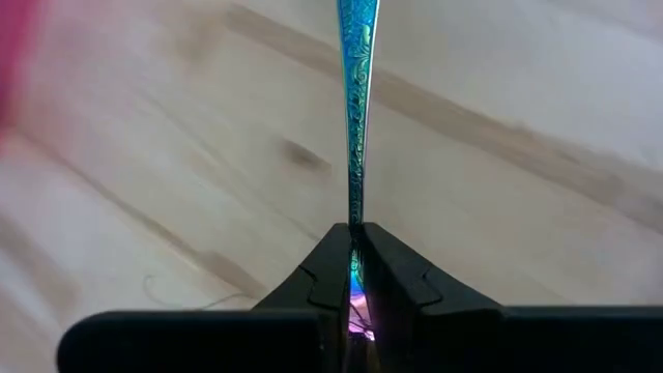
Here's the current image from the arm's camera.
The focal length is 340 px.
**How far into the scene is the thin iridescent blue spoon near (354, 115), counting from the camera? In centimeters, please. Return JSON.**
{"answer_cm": 9.8}

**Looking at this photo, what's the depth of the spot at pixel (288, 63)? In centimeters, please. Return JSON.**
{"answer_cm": 15.2}

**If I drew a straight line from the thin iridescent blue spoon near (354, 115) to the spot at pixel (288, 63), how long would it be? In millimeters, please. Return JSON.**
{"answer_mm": 69}

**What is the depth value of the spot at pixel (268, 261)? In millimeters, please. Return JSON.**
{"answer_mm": 157}

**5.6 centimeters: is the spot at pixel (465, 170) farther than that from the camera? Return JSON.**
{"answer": true}

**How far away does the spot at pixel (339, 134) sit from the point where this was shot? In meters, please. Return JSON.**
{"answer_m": 0.146}

